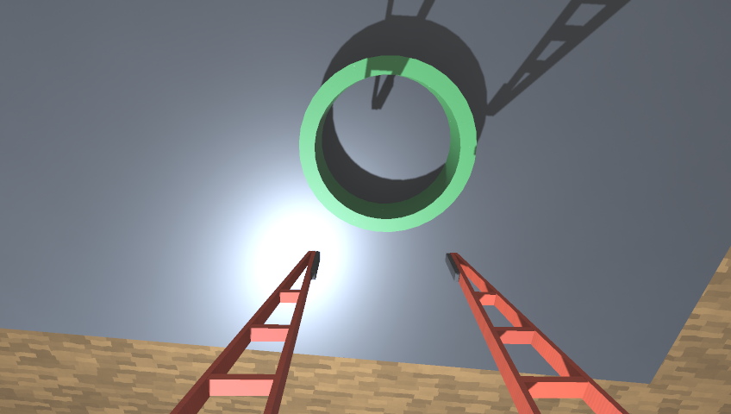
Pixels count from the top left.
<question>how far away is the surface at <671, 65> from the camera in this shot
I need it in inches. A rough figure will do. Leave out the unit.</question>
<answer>7</answer>
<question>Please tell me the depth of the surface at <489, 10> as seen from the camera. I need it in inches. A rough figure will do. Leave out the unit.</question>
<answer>6</answer>
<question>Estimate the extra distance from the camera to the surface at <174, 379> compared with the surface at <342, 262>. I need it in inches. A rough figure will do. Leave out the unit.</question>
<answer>47</answer>
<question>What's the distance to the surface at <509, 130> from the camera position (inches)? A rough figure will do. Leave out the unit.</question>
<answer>7</answer>
